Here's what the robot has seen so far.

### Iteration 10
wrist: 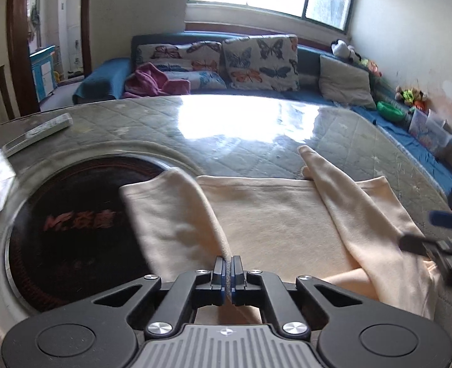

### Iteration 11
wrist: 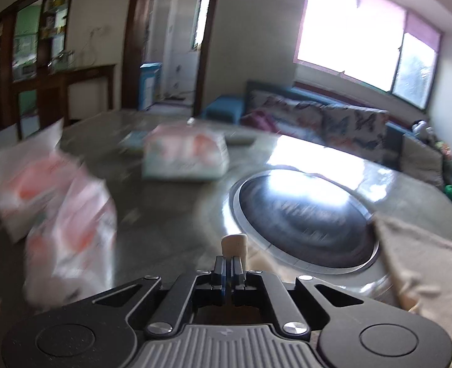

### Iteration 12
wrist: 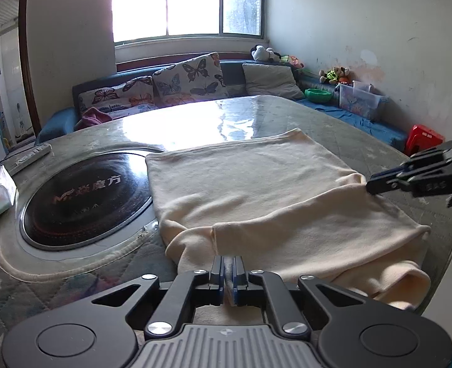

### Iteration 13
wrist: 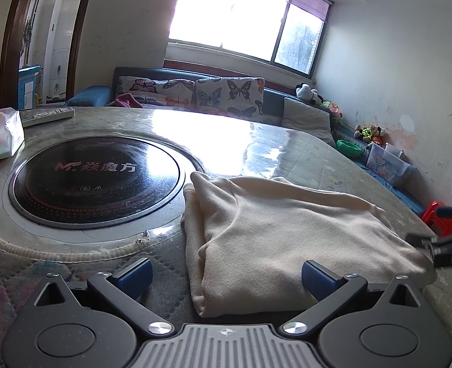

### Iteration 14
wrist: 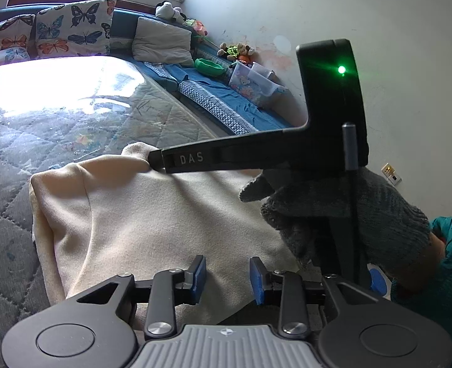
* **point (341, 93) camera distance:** 0.11 m
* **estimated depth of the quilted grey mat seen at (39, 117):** 0.21 m
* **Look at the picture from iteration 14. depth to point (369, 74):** 1.45 m
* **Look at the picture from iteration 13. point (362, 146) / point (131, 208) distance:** 2.36 m
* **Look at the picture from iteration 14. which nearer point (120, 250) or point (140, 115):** point (120, 250)
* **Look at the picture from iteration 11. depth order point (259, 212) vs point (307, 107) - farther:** point (307, 107)
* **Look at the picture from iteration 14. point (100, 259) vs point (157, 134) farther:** point (157, 134)
